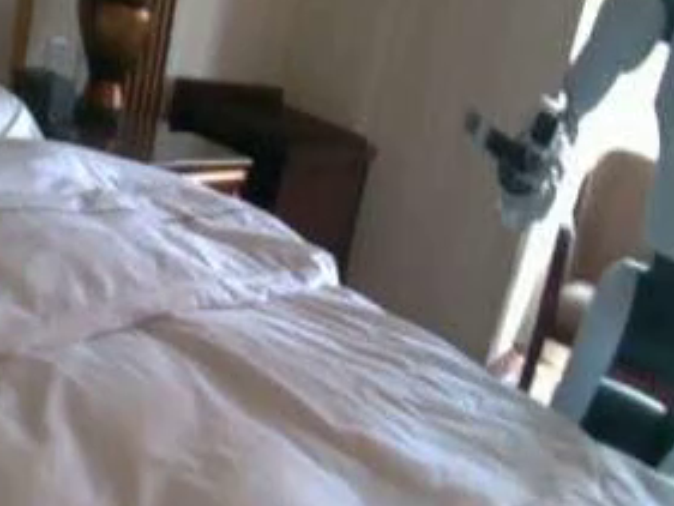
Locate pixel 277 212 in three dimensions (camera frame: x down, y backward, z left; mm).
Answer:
(-103, -2743, 219)

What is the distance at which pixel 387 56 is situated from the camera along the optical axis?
337.7 centimetres

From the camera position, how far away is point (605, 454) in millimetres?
1278

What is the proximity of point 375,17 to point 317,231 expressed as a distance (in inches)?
29.96

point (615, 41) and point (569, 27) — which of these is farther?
point (569, 27)

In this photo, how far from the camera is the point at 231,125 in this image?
2727mm

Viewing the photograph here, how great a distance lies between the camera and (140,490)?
0.708 m

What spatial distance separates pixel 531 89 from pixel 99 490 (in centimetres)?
271.9

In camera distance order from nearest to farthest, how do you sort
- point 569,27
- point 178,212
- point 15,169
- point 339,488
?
1. point 339,488
2. point 15,169
3. point 178,212
4. point 569,27

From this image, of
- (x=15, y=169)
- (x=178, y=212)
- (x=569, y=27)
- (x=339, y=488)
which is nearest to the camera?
(x=339, y=488)

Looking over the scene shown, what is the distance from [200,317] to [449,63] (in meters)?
2.347

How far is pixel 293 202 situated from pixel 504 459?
1800mm

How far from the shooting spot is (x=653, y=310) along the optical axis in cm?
151.3

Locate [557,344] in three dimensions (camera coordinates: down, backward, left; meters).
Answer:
(0.268, -3.142, -0.819)

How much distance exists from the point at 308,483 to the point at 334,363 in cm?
32.7

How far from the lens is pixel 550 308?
3.107 meters

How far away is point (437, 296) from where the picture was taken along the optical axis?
3.323 metres

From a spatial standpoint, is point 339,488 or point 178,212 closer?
point 339,488

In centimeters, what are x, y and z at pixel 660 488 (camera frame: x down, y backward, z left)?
(25.9, -121.1, -46.1)

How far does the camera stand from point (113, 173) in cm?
139.6

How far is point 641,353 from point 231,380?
2.857 feet

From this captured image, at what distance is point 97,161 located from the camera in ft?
4.617
